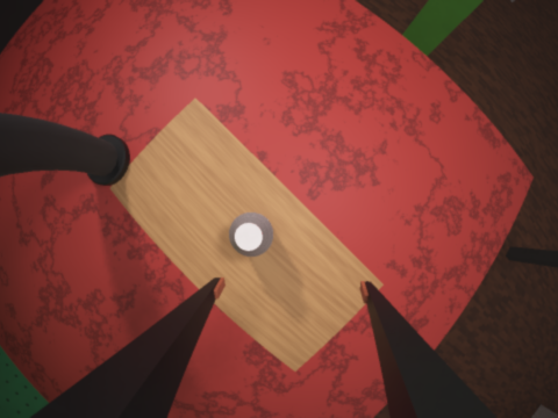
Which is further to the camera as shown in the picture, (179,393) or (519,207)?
(519,207)

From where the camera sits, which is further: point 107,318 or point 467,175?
point 467,175

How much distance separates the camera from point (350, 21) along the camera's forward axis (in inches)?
18.53

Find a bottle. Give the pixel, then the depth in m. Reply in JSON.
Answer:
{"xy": [251, 233], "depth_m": 0.308}

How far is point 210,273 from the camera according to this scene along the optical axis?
44.6 cm

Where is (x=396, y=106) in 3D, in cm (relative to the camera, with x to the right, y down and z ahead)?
(21.4, -19.0, 46.7)

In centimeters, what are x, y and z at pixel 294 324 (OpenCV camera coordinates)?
(2.4, 19.3, 44.7)

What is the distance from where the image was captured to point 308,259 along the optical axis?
452 millimetres

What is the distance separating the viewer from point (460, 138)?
0.470 m

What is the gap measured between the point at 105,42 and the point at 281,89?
1.325 feet

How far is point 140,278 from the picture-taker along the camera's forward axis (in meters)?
0.442

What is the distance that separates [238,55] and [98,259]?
0.446 metres

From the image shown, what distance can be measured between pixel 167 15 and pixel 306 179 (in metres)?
0.443

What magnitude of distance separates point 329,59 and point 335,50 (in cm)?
2.6

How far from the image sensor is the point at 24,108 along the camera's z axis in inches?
17.39

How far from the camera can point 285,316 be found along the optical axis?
1.467ft

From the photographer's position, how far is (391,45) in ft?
1.548
